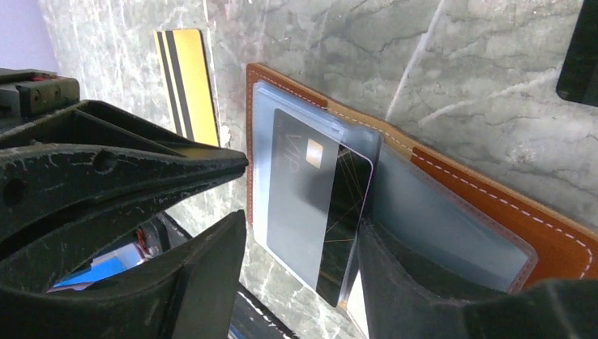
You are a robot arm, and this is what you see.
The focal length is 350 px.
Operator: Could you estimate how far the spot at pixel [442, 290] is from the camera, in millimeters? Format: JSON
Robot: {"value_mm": 68}
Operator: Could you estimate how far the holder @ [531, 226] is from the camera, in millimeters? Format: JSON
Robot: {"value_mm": 98}
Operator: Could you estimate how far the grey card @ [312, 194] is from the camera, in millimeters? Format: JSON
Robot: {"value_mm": 155}
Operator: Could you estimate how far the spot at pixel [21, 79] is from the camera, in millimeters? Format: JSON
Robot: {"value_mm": 142}
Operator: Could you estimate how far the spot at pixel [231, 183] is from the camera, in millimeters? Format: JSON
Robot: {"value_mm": 242}
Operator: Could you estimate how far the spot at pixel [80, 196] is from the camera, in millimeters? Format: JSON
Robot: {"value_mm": 118}
